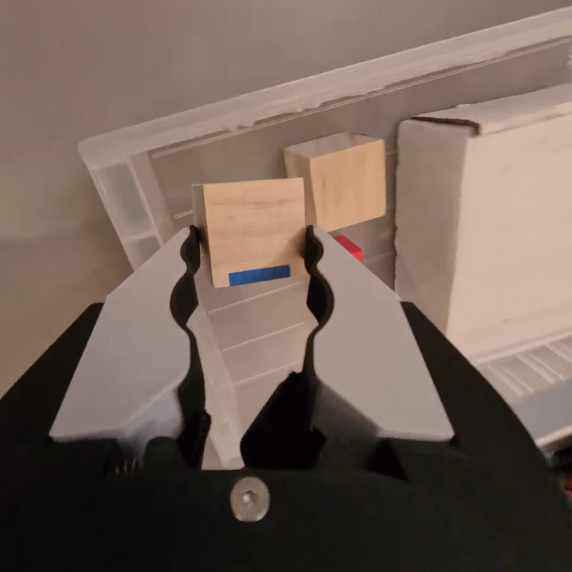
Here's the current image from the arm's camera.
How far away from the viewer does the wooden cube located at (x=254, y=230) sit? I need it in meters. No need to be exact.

Depth: 0.13 meters.

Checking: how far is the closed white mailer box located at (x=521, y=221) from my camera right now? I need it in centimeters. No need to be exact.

20 centimeters, roughly.

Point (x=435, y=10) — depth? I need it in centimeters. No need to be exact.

It's roughly 18 centimeters from the lens.

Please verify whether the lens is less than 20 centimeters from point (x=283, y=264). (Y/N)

Y

